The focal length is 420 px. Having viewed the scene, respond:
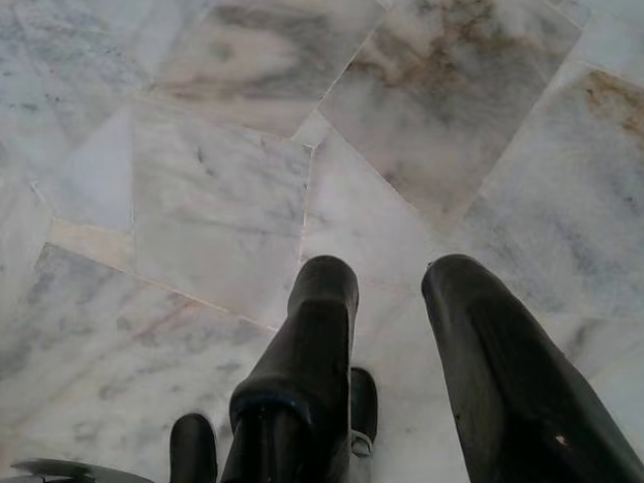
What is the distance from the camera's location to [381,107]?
2.360ft

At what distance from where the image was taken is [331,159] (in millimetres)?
712

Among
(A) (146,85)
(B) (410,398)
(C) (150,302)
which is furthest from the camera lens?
(A) (146,85)

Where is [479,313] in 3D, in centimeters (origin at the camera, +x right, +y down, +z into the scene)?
(2.8, 1.3, 7.4)

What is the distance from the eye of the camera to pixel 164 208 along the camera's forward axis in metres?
0.743

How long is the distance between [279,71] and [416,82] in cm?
24.7

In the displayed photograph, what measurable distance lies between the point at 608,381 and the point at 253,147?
2.172 feet

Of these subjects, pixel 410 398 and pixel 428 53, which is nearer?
pixel 410 398

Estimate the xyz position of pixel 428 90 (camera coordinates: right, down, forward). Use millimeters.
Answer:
(183, -260, 715)

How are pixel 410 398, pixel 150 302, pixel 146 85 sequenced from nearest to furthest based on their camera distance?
pixel 410 398 < pixel 150 302 < pixel 146 85

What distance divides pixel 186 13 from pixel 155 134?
26.6cm

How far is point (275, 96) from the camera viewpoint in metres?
0.754

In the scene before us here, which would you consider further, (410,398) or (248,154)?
(248,154)

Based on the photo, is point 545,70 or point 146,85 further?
point 146,85

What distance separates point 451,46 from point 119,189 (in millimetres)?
650

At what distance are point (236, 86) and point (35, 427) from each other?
0.680 metres

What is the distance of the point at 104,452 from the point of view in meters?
0.670

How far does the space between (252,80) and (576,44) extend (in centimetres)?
56.5

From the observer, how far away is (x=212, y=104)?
0.773 metres

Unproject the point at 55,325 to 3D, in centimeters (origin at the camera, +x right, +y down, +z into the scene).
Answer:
(-46.7, 14.7, 73.0)

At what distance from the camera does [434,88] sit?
714mm

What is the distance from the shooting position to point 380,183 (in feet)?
2.268

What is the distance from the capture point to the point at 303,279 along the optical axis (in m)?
0.097
